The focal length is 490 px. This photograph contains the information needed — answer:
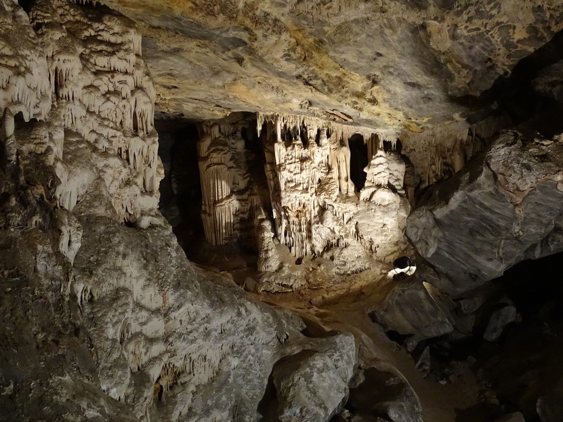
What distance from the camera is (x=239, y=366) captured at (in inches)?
260

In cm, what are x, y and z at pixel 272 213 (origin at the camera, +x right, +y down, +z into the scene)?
(-21, 7, 1190)

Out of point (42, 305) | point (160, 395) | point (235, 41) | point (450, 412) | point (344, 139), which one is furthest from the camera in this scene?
point (344, 139)

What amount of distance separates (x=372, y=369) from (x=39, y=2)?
692 cm

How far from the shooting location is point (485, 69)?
8492 millimetres

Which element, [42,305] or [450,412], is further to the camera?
[450,412]

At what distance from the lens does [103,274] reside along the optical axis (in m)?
5.06

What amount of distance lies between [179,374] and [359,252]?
19.6 ft

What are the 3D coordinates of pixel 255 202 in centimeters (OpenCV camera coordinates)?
(-66, -22, 1246)

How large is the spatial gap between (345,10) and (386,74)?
1991 millimetres

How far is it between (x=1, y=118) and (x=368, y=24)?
5176 mm

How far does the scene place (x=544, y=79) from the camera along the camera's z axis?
880 cm

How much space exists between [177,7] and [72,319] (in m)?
4.44

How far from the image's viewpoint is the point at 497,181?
8.31m

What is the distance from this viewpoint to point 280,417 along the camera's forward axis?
6549 mm

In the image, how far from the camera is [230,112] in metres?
11.5

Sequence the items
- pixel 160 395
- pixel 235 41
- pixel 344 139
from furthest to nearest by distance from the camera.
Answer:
1. pixel 344 139
2. pixel 235 41
3. pixel 160 395

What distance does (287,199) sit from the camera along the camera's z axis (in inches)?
440

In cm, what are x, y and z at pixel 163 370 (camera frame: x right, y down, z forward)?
(-137, 187, 579)

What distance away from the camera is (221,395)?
628 centimetres

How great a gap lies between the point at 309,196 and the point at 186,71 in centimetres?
404

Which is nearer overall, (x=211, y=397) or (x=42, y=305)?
(x=42, y=305)
